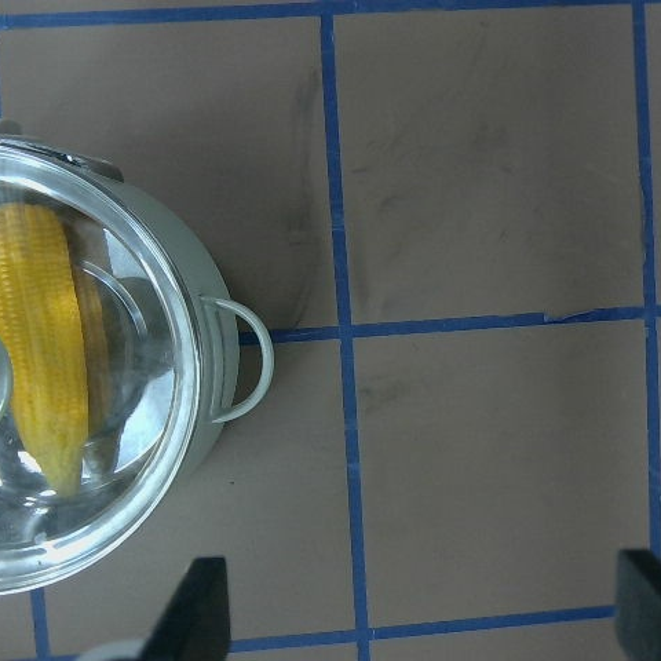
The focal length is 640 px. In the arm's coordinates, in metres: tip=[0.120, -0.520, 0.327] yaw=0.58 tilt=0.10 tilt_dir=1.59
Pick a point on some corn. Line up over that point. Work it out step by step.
Corn: pixel (22, 251)
Spot straight below the gripper: (364, 403)
Gap right in the image: about -0.203 m
Gap up in the image: about 0.106 m
Image right, in the arm's axes = (cos(yaw), sin(yaw)) = (cos(0.58), sin(0.58)) = (0.836, 0.548)
Image up, in the arm's axes = (-sin(yaw), cos(yaw)) = (-0.548, 0.836)
Move = gap right * image right + gap up * image up = -0.203 * (0.836, 0.548) + 0.106 * (-0.548, 0.836) = (-0.228, -0.023) m
Target = tip + move = (0.120, -0.520) + (-0.228, -0.023) = (-0.108, -0.543) m
Length of the move = sqrt((-0.228)^2 + (-0.023)^2) = 0.229 m
Already lined up (within 0.02 m)? 0.229 >= 0.02, so no
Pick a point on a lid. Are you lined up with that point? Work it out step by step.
Lid: pixel (61, 350)
Spot straight below the gripper: (364, 403)
Gap right in the image: about -0.186 m
Gap up in the image: about 0.048 m
Image right, in the arm's axes = (cos(yaw), sin(yaw)) = (cos(0.58), sin(0.58)) = (0.836, 0.548)
Image up, in the arm's axes = (-sin(yaw), cos(yaw)) = (-0.548, 0.836)
Move = gap right * image right + gap up * image up = -0.186 * (0.836, 0.548) + 0.048 * (-0.548, 0.836) = (-0.182, -0.062) m
Target = tip + move = (0.120, -0.520) + (-0.182, -0.062) = (-0.062, -0.582) m
Length of the move = sqrt((-0.182)^2 + (-0.062)^2) = 0.192 m
Lined up (within 0.02 m)? 0.192 >= 0.02, so no
